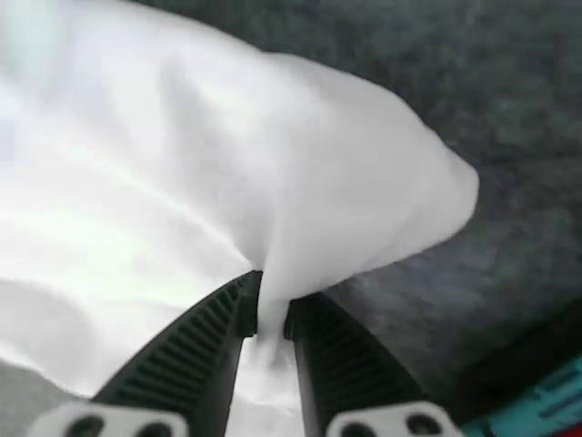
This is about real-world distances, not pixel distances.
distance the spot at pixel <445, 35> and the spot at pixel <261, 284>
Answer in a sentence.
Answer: The spot at pixel <261, 284> lies at a distance from the spot at pixel <445, 35> of about 82 mm.
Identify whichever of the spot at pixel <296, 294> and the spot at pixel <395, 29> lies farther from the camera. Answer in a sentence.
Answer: Of the spot at pixel <296, 294> and the spot at pixel <395, 29>, the more remote from the camera is the spot at pixel <296, 294>.
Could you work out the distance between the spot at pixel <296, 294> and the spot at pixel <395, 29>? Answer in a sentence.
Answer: The distance of the spot at pixel <296, 294> from the spot at pixel <395, 29> is about 77 mm.
